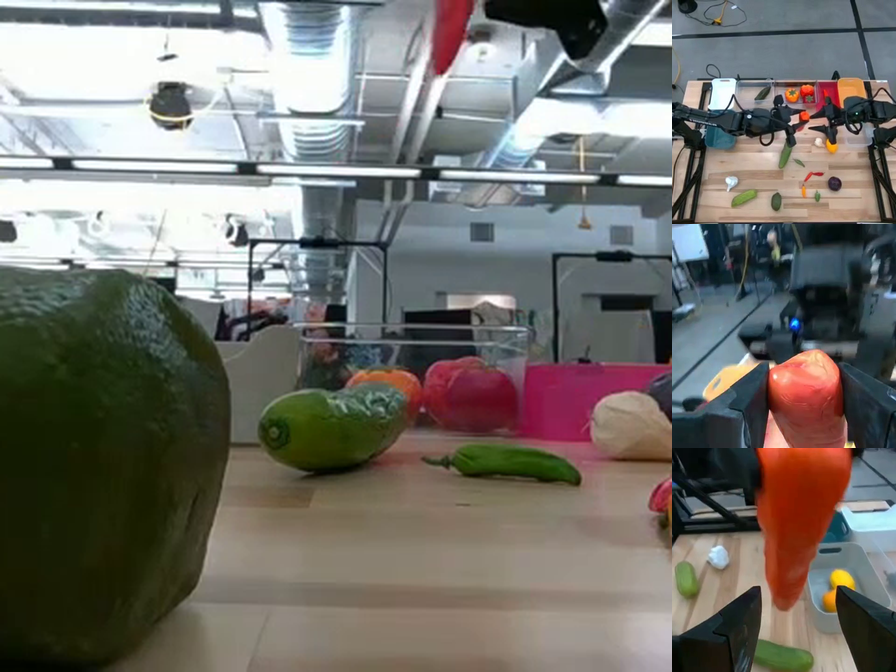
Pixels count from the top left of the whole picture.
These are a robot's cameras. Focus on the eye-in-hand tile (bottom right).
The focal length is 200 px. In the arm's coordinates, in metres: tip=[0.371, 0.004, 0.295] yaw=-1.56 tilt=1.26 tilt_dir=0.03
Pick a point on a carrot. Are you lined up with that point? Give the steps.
Carrot: at (801, 516)
Going straight down, the gripper lands at: (799, 594)
Error right in the image ≈ 0.000 m
Error up in the image ≈ 0.001 m
Image right, in the arm's axes = (cos(yaw), sin(yaw)) = (cos(-1.56), sin(-1.56)) = (0.011, -1.000)
Image up, in the arm's axes = (-sin(yaw), cos(yaw)) = (1.000, 0.011)
Move = error right · image right + error up · image up = 0.000 · (0.011, -1.000) + 0.001 · (1.000, 0.011) = (0.001, 0.000) m
New position = tip + move = (0.371, 0.004) + (0.001, 0.000) = (0.372, 0.004) m
Distance to move = √(0.001² + 0.000²) = 0.001 m
Lined up (within 0.02 m)? 0.001 < 0.02, so yes
